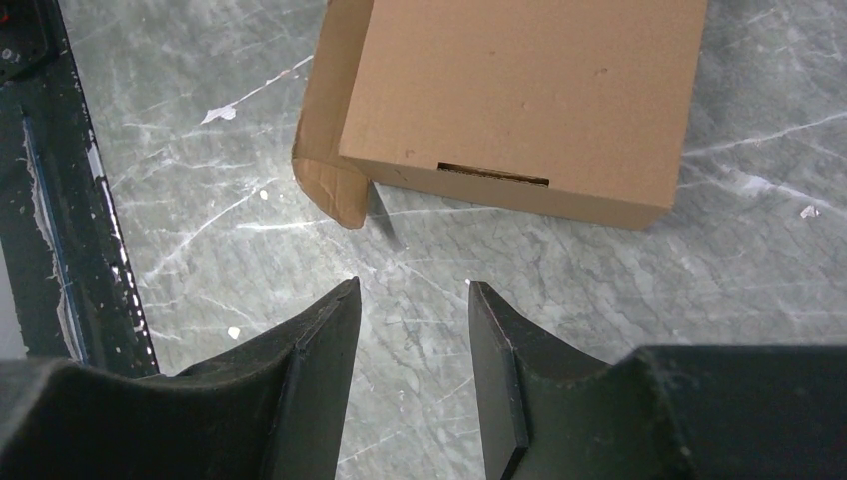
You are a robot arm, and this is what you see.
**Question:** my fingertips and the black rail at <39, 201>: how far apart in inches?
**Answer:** 16.5 inches.

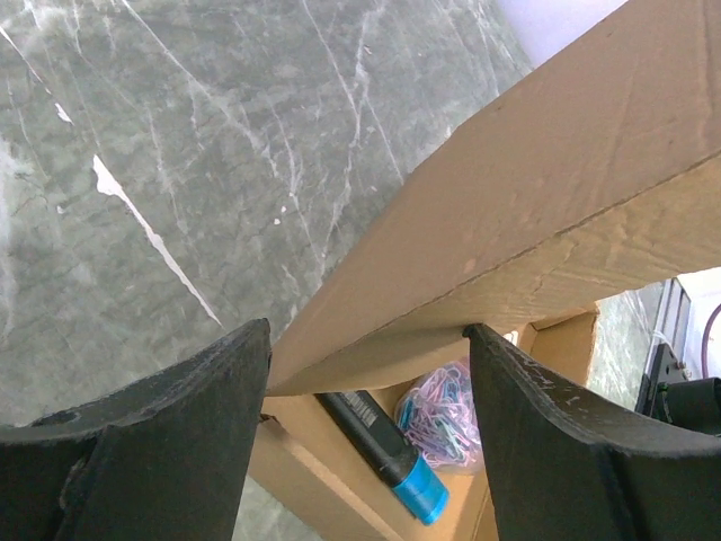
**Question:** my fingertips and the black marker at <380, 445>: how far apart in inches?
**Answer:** 5.5 inches.

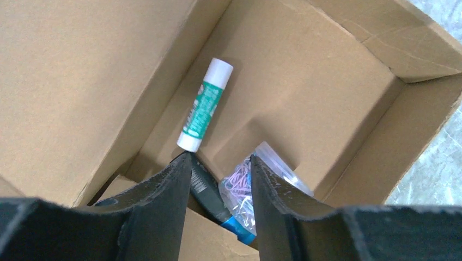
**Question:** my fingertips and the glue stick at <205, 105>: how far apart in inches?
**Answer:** 2.5 inches.

